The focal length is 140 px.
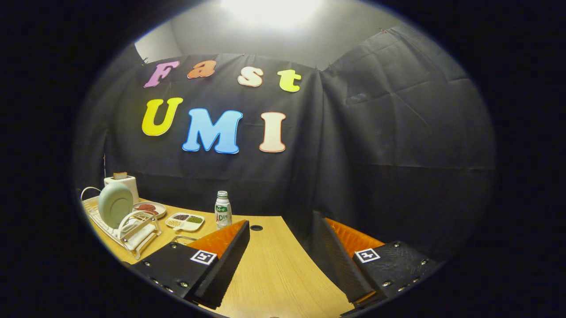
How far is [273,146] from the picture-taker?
891mm

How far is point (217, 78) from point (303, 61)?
798 mm

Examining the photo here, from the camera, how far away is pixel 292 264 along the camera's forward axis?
1.034 feet

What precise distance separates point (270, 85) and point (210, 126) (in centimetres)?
54.6

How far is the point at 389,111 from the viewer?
0.500 m

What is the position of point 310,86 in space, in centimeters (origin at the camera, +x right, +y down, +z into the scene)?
(19.2, -71.8, 99.4)

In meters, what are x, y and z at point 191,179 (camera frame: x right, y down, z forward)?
(-0.558, 0.096, 0.711)

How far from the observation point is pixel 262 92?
2.894ft

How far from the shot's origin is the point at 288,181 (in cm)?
90.1

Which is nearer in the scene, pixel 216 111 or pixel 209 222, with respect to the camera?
pixel 209 222

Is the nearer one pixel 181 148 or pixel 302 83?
pixel 181 148

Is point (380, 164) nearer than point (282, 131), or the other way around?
point (380, 164)

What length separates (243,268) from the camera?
0.275m

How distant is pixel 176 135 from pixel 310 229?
1112mm

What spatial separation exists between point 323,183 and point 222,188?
1.996 feet

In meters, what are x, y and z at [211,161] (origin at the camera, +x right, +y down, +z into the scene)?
(-0.437, -0.019, 0.765)

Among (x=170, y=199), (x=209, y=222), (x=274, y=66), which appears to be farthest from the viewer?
(x=274, y=66)

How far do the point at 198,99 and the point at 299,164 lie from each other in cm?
84.9

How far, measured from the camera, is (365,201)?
58.3 cm

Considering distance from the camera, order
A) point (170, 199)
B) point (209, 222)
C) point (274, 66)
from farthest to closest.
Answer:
point (274, 66), point (170, 199), point (209, 222)

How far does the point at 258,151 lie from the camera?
86.3 centimetres

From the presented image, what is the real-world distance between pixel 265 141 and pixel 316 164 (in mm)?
372

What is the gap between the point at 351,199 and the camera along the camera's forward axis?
67.2cm
